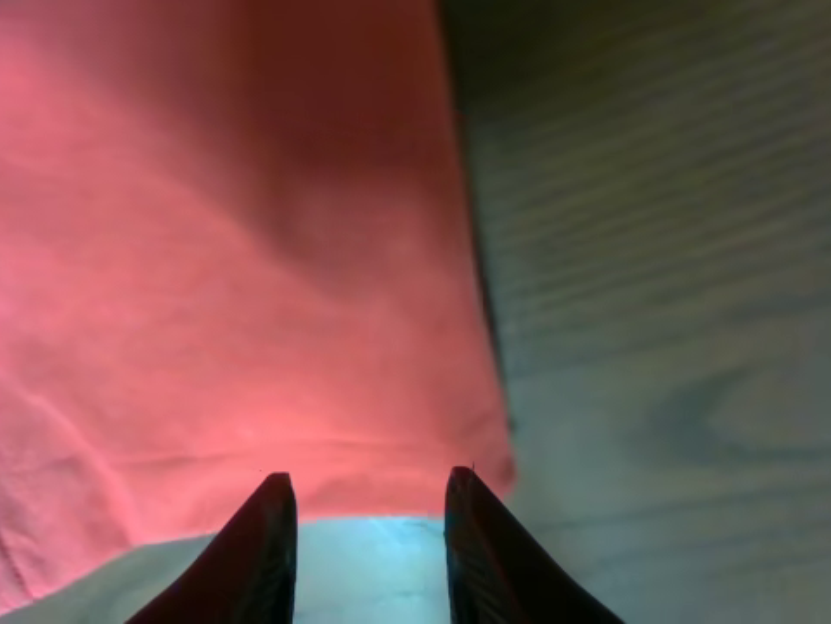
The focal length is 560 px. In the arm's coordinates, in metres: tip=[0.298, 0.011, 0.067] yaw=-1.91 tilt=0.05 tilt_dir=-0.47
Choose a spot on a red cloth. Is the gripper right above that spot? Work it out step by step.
Red cloth: at (151, 309)
Spot straight below the gripper: (366, 329)
Offset right in the image ≈ -0.063 m
Offset up in the image ≈ 0.006 m
Image right, in the arm's axes = (cos(yaw), sin(yaw)) = (cos(-1.91), sin(-1.91)) = (-0.333, -0.943)
Image up, in the arm's axes = (-sin(yaw), cos(yaw)) = (0.943, -0.333)
Move = offset right · image right + offset up · image up = -0.063 · (-0.333, -0.943) + 0.006 · (0.943, -0.333) = (0.027, 0.057) m
Target = tip + move = (0.298, 0.011) + (0.027, 0.057) = (0.325, 0.068) m
Length of the move = √(0.027² + 0.057²) = 0.063 m
Lined up (within 0.02 m)? 0.063 ≥ 0.02, so no
